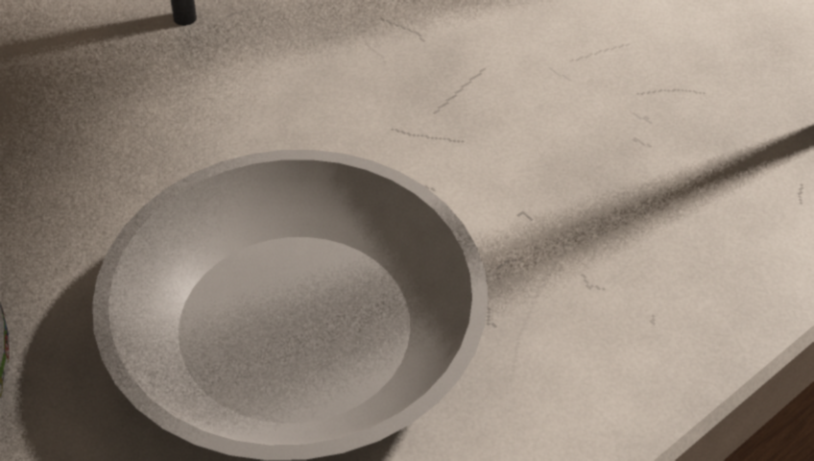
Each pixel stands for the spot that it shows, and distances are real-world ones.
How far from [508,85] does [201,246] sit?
0.296 ft

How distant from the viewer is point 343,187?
25.1 centimetres

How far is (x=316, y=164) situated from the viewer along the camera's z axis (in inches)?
9.85

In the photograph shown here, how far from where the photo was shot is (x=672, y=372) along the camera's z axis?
0.773 feet

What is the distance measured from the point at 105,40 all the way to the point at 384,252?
10.2 cm

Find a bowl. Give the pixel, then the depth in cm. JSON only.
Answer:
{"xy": [290, 304], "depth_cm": 23.9}

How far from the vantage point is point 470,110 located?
0.284 meters

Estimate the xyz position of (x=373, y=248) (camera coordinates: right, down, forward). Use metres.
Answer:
(-0.007, 0.004, 0.248)

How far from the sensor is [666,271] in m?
0.253

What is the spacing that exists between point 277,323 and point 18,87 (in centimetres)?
9.9

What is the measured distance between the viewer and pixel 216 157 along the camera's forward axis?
0.272m

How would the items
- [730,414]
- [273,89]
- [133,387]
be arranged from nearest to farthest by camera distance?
[133,387] < [730,414] < [273,89]

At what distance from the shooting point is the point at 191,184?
0.244m

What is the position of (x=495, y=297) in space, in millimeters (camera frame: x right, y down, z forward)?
(19, 14, 247)

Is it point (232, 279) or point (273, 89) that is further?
point (273, 89)

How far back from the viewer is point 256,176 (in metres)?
0.250

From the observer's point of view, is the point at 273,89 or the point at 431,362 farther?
the point at 273,89
